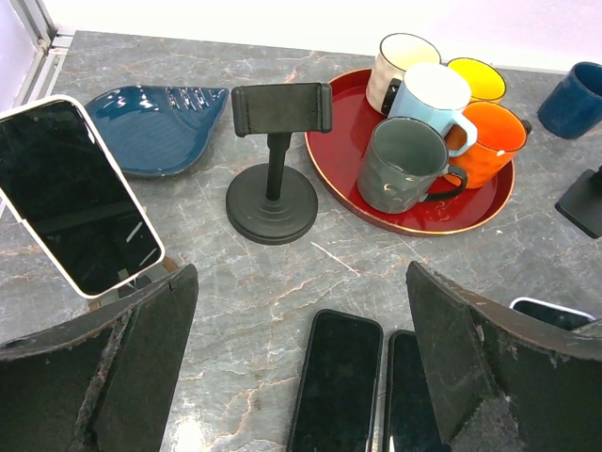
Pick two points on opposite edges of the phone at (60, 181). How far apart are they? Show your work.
Physical span ≈ 14.9 cm
Endpoints: (17, 108), (121, 285)
Span in the image = √((121 − 17)² + (285 − 108)²) = 205 px
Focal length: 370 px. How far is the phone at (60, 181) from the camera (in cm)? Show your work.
Distance = focal length × physical span ÷ span in the image = 370 × 14.9 ÷ 205 = 26.9 cm
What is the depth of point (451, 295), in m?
0.105
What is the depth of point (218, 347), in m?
0.367
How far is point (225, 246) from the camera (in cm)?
42.4
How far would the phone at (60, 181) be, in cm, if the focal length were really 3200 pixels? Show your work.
Distance = focal length × physical span ÷ span in the image = 3200 × 14.9 ÷ 205 = 232.6 cm
